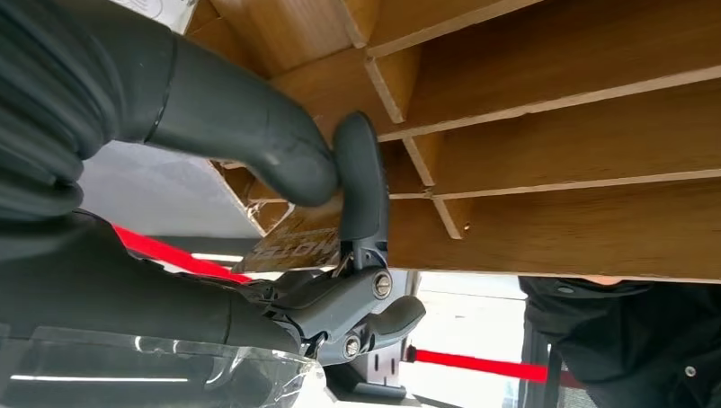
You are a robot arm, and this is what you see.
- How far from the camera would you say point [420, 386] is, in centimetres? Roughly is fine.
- The camera is separated from point [420, 386] by 357cm.
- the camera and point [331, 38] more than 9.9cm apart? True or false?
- True.
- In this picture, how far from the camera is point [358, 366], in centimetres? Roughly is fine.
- Point [358, 366] sits 115cm from the camera.
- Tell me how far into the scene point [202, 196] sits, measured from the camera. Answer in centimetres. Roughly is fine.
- From the lens, point [202, 196] is about 289cm away.
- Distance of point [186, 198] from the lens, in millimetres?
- The range from the camera to point [186, 198] is 3015mm.
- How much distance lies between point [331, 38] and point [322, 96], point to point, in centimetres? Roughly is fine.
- As the crow flies, point [331, 38] to point [322, 96] is 3cm.
